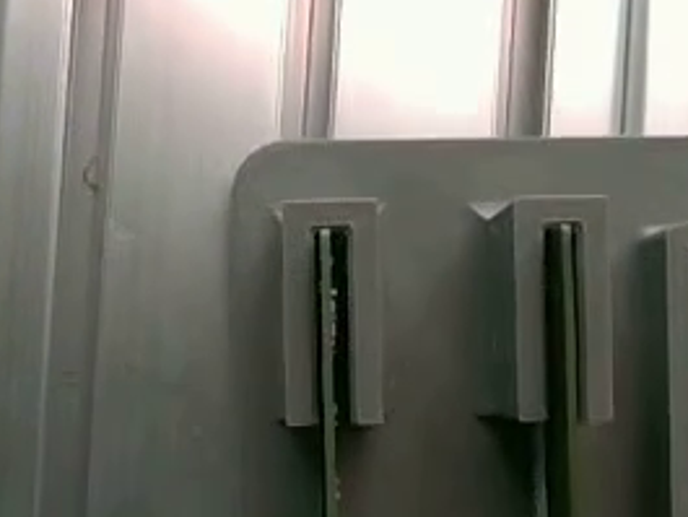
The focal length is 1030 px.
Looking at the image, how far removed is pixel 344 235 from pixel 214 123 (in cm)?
4.5

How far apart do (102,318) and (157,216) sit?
0.070ft

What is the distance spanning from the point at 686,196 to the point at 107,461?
11.5 cm

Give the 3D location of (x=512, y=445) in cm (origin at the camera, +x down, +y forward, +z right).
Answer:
(3.3, 17.9, 3.0)

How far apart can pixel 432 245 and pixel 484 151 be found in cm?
2.0

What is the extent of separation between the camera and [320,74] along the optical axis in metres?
0.197

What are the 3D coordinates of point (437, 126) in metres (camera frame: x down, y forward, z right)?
(-0.024, 0.194, 0.017)

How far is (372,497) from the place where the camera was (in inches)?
6.92

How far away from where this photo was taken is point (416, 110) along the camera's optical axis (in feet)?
0.637

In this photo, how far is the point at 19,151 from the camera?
192mm

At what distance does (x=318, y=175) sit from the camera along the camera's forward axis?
0.609ft

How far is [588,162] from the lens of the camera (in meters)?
0.188

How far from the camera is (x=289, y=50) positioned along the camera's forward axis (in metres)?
0.197

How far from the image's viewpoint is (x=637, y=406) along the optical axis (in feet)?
0.590

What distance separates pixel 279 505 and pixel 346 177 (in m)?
0.060

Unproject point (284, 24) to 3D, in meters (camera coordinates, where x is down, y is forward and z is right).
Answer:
(-0.043, 0.196, -0.011)

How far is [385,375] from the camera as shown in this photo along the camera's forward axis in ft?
0.588

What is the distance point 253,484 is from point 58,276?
5.3cm
